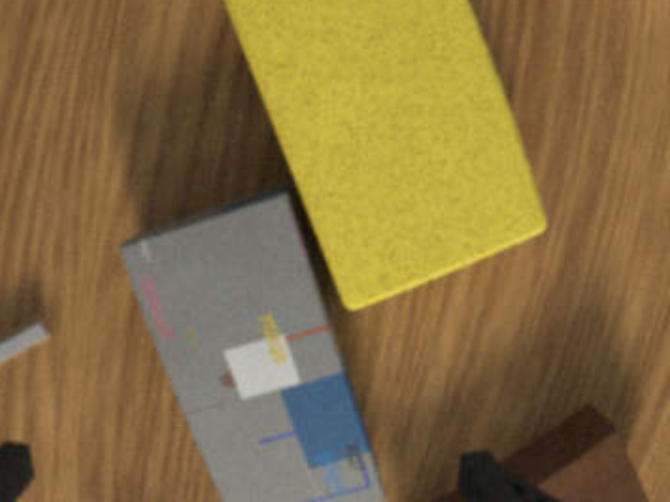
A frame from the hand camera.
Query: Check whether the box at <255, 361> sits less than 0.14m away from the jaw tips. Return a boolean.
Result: true
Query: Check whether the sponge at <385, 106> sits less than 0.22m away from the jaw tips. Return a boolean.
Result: true
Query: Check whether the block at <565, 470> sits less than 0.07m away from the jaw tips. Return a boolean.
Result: false
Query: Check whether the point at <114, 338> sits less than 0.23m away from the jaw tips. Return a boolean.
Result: true
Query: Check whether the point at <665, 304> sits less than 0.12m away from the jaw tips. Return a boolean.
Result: false
